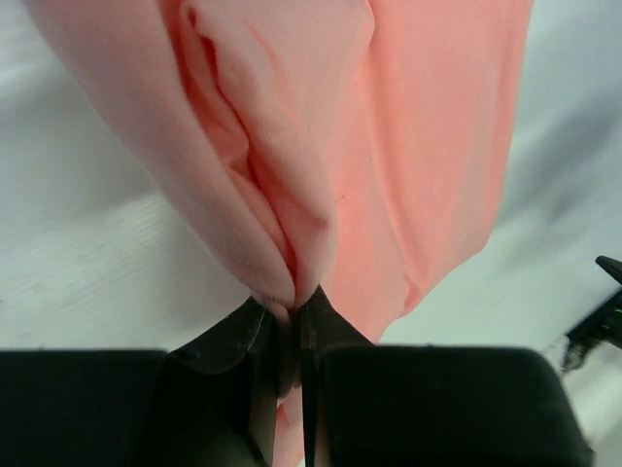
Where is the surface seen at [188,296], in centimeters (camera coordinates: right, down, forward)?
(-6.6, 3.1, 21.0)

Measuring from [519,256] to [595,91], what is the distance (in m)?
0.16

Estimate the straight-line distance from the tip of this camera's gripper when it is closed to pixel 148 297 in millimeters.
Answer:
93

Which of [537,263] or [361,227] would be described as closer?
[361,227]

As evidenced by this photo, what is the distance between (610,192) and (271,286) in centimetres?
47.7

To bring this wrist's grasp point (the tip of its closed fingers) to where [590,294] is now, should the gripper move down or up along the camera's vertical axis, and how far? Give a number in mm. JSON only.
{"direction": "down", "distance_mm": 58}

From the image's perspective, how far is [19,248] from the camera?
16.0 centimetres

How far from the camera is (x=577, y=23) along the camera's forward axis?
275 millimetres

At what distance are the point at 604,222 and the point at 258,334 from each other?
20.12 inches

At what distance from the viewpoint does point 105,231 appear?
0.17 metres

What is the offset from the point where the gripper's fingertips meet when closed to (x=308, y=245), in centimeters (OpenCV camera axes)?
(0.6, -1.5, -3.8)

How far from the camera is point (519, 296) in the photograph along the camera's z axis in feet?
1.36

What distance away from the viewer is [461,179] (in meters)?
0.25

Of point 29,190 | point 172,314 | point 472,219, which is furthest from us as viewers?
point 472,219

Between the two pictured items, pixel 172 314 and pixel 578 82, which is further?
pixel 578 82

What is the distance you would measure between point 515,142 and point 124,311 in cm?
30.0

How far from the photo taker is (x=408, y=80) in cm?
19.5

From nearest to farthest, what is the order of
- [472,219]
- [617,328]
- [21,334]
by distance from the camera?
[21,334]
[472,219]
[617,328]

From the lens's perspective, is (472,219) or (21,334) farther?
(472,219)

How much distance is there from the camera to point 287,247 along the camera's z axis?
0.11 meters

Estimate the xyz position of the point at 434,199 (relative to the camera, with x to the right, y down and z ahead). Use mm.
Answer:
(81, -25, 242)

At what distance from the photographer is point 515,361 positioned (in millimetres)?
33

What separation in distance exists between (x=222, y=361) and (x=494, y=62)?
0.25 meters

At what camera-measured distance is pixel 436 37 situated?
0.641 feet

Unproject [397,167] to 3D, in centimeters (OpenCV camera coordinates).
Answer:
(5.1, -4.0, 21.1)

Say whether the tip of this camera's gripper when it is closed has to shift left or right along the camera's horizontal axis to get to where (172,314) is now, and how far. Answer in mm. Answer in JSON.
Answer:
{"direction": "left", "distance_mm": 69}

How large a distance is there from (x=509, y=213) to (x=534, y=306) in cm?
17.3
